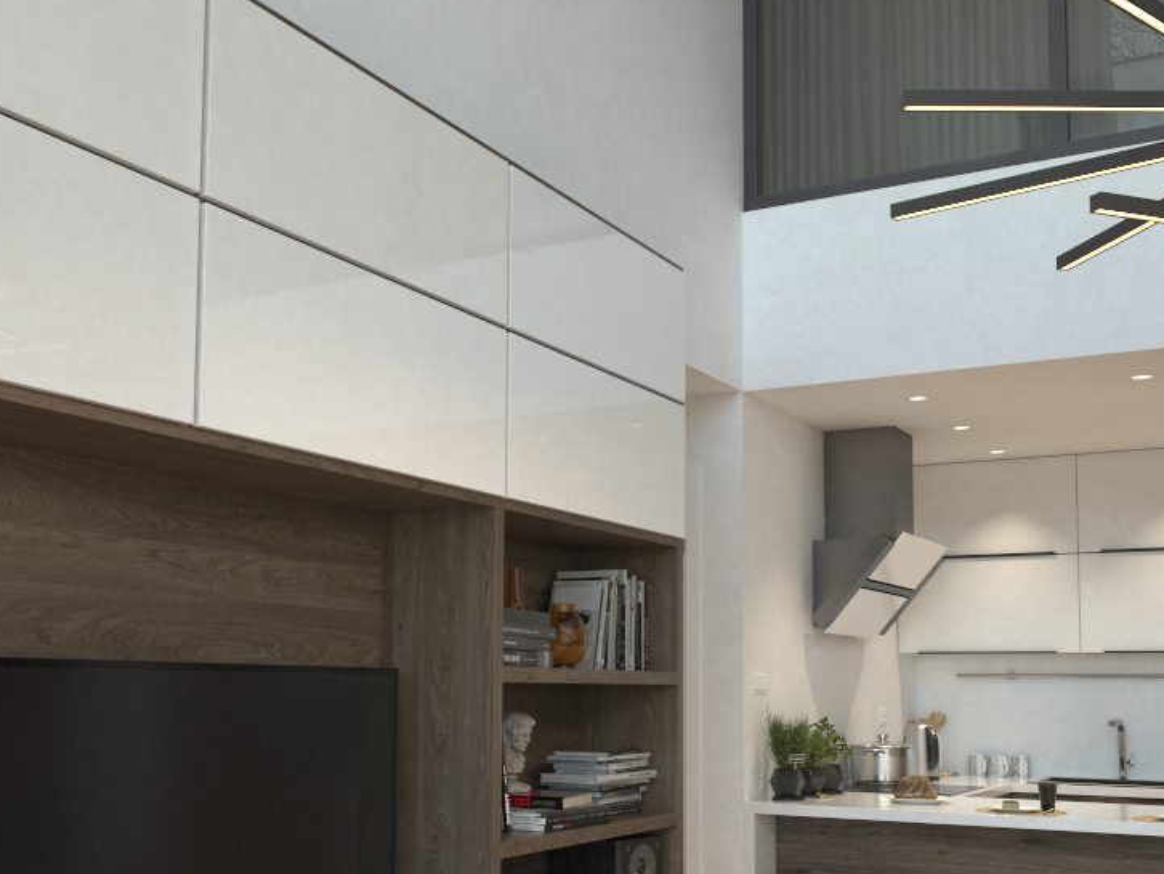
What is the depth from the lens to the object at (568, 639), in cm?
373.6
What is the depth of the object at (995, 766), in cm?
708.2
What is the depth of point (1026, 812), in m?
4.983
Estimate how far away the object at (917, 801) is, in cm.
534.2
